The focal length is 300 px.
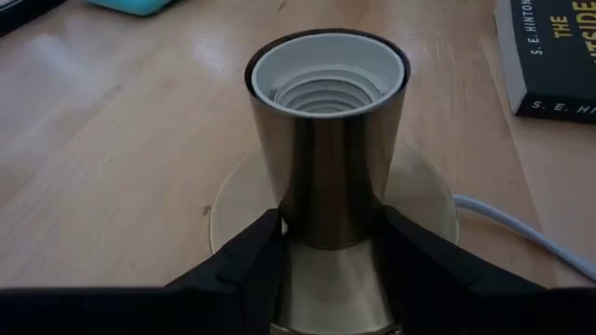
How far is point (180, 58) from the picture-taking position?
0.799 ft

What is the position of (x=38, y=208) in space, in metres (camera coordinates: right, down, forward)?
(-0.133, 0.021, 0.152)

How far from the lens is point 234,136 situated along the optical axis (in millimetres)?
175

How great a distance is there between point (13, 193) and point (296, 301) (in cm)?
17.0

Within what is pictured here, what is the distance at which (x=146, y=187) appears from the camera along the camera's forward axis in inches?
6.12

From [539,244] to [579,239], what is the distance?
1.5 centimetres

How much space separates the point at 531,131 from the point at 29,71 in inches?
14.58

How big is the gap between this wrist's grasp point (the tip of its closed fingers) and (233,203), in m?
0.041

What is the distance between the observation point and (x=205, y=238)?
0.436 ft

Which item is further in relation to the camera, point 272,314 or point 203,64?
point 203,64

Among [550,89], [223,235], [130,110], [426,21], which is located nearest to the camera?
[223,235]

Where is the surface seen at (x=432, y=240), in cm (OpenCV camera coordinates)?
(3.5, 1.9, 7.9)

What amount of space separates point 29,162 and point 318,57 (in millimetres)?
190

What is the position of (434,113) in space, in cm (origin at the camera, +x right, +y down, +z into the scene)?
(7.8, -3.2, 17.4)

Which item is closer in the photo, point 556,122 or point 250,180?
point 250,180

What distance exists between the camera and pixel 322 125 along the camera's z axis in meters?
0.065

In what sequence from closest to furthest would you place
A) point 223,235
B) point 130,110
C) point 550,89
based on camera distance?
point 223,235
point 550,89
point 130,110

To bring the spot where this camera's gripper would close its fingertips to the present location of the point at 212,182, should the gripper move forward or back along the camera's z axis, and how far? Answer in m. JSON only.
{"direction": "forward", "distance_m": 0.044}

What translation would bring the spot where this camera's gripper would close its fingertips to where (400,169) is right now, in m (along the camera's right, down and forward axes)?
(0.032, -0.019, 0.015)

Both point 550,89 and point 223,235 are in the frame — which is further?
point 550,89

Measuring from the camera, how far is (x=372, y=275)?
3.76 inches

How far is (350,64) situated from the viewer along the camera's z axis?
8.6 centimetres

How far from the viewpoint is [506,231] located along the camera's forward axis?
0.125 m

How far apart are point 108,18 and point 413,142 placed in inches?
13.26

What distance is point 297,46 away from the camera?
85 millimetres

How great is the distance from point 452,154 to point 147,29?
0.291m

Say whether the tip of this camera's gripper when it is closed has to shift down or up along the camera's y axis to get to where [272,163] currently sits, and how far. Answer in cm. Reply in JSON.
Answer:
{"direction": "up", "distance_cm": 2.1}
